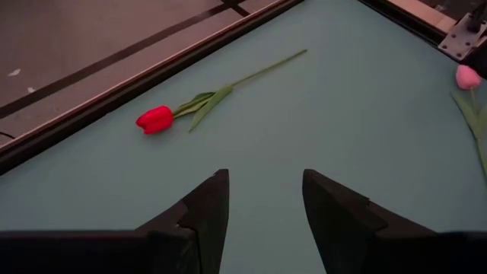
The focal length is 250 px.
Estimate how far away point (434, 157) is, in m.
0.38
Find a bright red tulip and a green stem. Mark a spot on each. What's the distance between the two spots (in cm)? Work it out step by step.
Bright red tulip: at (154, 121), depth ~ 33.0 cm
Green stem: at (290, 58), depth ~ 45.2 cm
Gap across the image ~ 23.9 cm
Depth gap = 45.2 - 33.0 = 12.2 cm
Distance = sqrt(gap across the image**2 + depth gap**2) = sqrt(23.9**2 + 12.2**2) = 26.8 cm
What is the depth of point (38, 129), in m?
0.32
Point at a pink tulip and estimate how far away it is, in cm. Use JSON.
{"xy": [467, 77], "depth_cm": 44.4}
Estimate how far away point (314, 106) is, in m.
0.40
